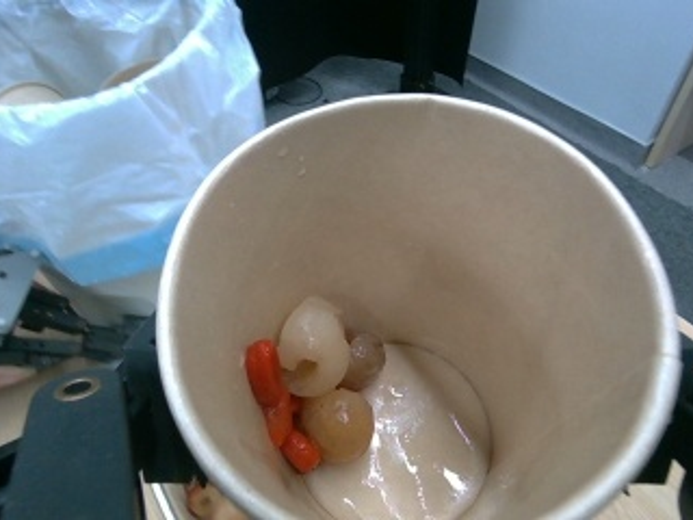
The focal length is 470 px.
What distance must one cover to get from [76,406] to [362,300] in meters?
0.10

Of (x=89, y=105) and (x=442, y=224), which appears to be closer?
(x=442, y=224)

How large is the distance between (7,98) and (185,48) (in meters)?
0.14

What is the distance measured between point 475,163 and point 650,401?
54 millimetres

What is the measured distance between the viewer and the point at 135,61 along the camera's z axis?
1.294ft

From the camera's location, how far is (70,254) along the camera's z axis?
288mm

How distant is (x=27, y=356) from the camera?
34.2 cm

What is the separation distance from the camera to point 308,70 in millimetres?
1735

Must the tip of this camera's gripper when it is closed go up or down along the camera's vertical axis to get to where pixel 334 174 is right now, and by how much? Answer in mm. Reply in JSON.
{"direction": "up", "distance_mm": 27}

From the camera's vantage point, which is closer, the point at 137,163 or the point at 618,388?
the point at 618,388

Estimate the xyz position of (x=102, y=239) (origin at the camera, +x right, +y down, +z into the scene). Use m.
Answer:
(-0.148, -0.012, 0.284)

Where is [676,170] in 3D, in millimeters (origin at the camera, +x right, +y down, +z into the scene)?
(1028, -280, 1452)

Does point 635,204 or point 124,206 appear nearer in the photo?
point 124,206

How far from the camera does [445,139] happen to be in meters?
0.10

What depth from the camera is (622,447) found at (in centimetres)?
6.1

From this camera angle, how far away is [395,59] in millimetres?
1729

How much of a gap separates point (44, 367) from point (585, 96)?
167.5 centimetres

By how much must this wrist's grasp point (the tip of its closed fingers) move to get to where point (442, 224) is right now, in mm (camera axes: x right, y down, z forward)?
(15, -17, 6)

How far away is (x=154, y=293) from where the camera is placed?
37.0 cm

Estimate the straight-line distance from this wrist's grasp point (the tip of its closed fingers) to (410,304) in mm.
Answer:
43

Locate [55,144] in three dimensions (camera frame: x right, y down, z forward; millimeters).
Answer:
(-152, -61, 244)

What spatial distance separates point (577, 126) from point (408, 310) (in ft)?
5.57

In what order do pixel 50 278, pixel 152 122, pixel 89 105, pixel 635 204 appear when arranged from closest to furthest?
pixel 89 105, pixel 152 122, pixel 50 278, pixel 635 204

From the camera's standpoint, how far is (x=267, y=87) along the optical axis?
1.67 metres

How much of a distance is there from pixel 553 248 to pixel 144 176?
0.804 feet

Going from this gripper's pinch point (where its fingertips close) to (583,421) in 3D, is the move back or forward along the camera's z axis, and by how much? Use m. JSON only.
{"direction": "back", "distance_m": 0.031}

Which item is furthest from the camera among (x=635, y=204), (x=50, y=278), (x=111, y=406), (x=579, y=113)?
(x=579, y=113)
